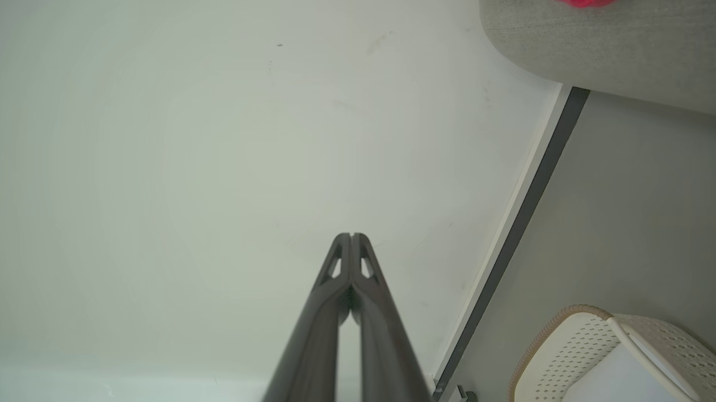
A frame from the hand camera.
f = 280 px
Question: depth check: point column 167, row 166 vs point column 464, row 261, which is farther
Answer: Point column 464, row 261.

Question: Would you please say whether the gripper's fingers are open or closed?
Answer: Closed, tips together

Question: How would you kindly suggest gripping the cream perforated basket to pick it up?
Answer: Grasp it by the rim

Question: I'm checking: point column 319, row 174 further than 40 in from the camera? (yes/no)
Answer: No.

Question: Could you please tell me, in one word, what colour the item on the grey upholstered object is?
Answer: Red

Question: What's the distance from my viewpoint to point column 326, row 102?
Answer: 20.8 in.

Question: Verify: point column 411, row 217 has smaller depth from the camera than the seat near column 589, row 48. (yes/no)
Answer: No.

